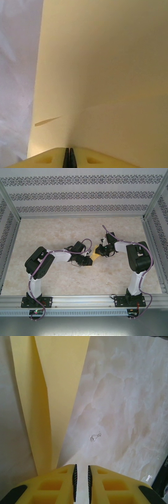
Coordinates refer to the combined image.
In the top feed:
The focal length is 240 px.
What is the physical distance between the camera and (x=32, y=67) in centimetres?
9.5

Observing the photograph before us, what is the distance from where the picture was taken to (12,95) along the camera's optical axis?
0.110 meters

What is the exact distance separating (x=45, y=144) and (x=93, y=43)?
51 mm

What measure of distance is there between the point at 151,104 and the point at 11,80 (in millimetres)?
61

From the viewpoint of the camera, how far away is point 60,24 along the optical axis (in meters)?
0.082

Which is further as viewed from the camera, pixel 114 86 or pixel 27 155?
pixel 27 155

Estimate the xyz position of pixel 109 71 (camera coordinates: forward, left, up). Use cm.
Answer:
(8.1, -0.8, 0.4)

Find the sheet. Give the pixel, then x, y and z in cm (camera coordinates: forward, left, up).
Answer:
(137, 53), at (7.3, -1.6, 0.9)

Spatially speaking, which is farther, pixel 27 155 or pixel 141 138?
pixel 27 155

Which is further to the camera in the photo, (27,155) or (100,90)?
(27,155)

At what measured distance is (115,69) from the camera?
7.9 centimetres

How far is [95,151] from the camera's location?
8.6 cm

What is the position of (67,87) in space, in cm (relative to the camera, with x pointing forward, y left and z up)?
(9.4, 0.6, -0.1)

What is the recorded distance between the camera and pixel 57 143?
10.3 cm

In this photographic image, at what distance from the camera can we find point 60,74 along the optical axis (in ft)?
0.308

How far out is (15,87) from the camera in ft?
0.347

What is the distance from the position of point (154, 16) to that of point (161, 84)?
0.79 inches

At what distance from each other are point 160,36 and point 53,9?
0.117ft
